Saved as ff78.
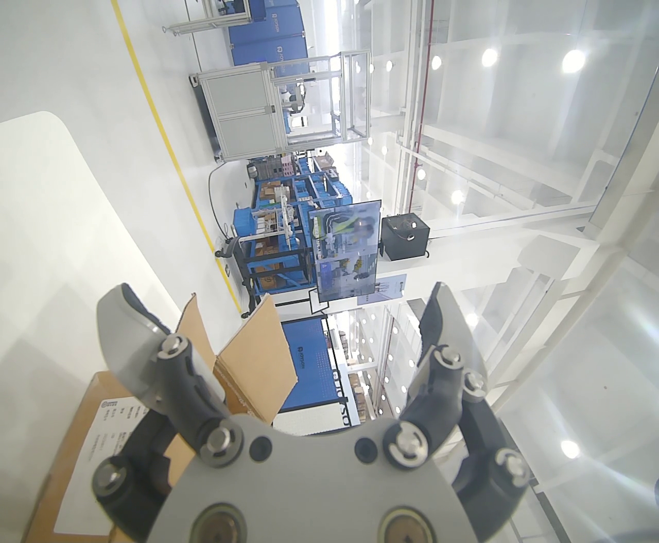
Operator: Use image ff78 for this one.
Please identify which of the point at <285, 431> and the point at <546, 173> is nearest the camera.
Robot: The point at <285, 431>
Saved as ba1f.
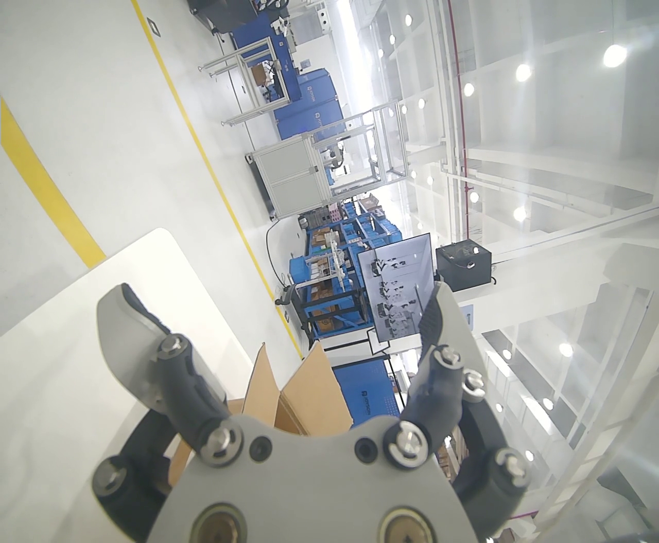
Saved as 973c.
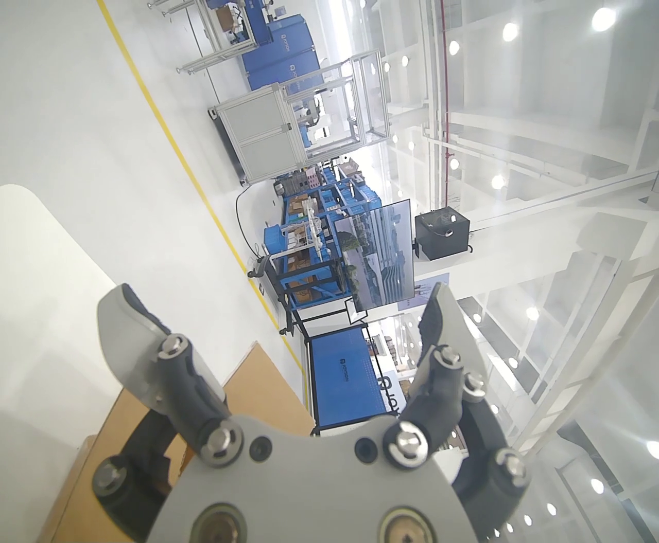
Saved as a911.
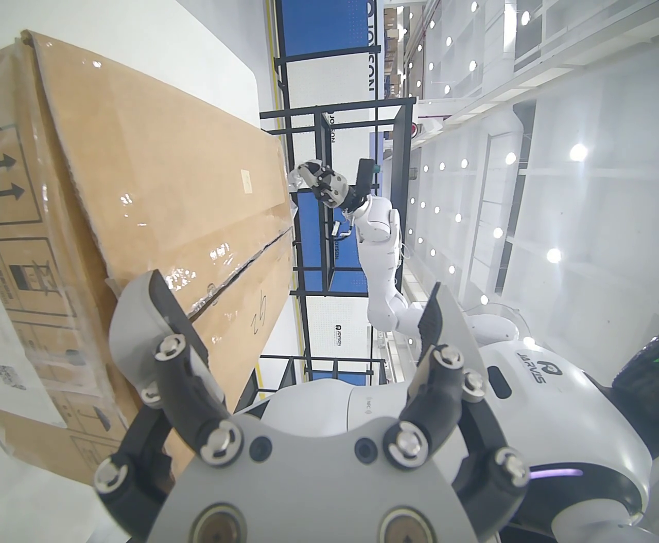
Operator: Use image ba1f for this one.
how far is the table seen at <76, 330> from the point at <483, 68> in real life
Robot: 6.40 meters
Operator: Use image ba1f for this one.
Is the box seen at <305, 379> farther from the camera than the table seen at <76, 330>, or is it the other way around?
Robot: The box
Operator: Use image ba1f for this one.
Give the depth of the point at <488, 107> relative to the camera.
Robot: 4.36 meters
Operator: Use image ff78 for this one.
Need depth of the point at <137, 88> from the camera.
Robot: 1.56 meters
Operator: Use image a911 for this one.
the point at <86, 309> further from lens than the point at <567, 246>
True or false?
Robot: False
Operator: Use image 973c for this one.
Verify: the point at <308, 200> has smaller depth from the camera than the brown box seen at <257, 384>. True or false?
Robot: False
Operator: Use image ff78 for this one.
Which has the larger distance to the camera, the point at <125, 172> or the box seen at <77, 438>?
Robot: The point at <125, 172>
